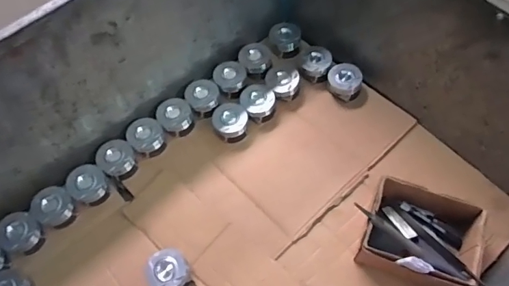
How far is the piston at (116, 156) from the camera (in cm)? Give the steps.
Opposite edges: (94, 158), (136, 158)
Physical span ≈ 8.7 cm
Span in the image = 136 − 94 = 42 px
Focal length ≈ 420 px
Distance from the camera = focal length × physical span ÷ span in the image = 420 × 8.7 ÷ 42 = 87.0 cm
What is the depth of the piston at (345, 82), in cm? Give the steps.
Opposite edges: (344, 62), (344, 102)
Physical span ≈ 8.9 cm
Span in the image = 102 − 62 = 40 px
Distance from the camera = focal length × physical span ÷ span in the image = 420 × 8.9 ÷ 40 = 93.5 cm
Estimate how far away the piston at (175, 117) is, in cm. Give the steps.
Opposite edges: (155, 117), (195, 117)
Physical span ≈ 8.7 cm
Span in the image = 195 − 155 = 40 px
Distance from the camera = focal length × physical span ÷ span in the image = 420 × 8.7 ÷ 40 = 91.3 cm
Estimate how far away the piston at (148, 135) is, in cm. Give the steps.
Opposite edges: (125, 135), (166, 135)
Physical span ≈ 8.7 cm
Span in the image = 166 − 125 = 41 px
Distance from the camera = focal length × physical span ÷ span in the image = 420 × 8.7 ÷ 41 = 89.1 cm
